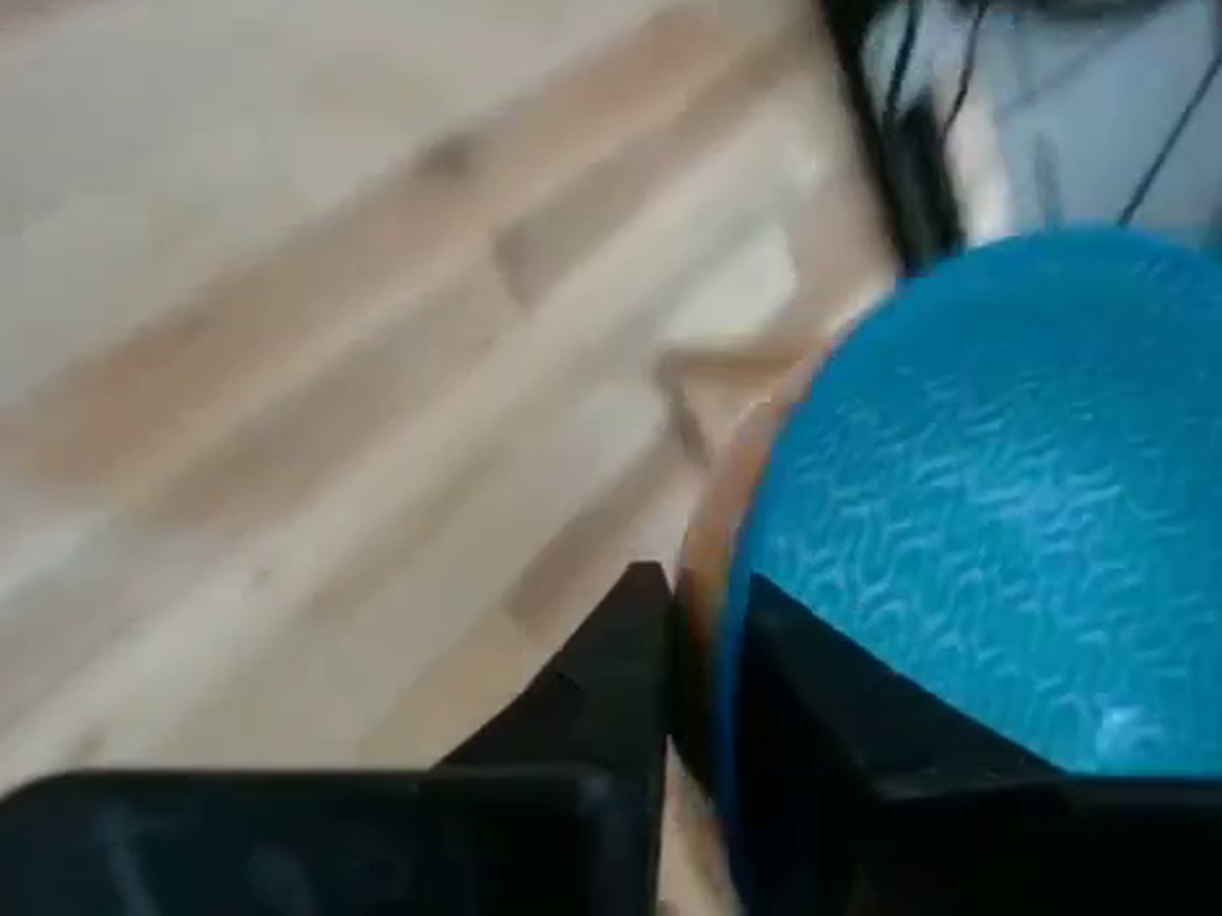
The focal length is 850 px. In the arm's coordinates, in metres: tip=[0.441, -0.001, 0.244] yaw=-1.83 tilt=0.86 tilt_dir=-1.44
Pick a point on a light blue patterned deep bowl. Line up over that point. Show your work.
Light blue patterned deep bowl: at (1090, 507)
Where the gripper would land: (104, 479)
Error right in the image ~ 0.070 m
Error up in the image ~ 0.008 m, ignoring height (the point only appears below the landing spot because of the viewpoint)
Image right, in the arm's axes = (cos(yaw), sin(yaw)) = (cos(-1.83), sin(-1.83)) = (-0.256, -0.967)
Image up, in the arm's axes = (-sin(yaw), cos(yaw)) = (0.967, -0.256)
Move = error right * image right + error up * image up = 0.070 * (-0.256, -0.967) + 0.008 * (0.967, -0.256) = (-0.010, -0.070) m
New position = tip + move = (0.441, -0.001) + (-0.010, -0.070) = (0.431, -0.071) m
Distance to move = sqrt((-0.010)**2 + (-0.070)**2) = 0.071 m
Lined up before moving (within 0.02 m)? 0.071 >= 0.02, so no
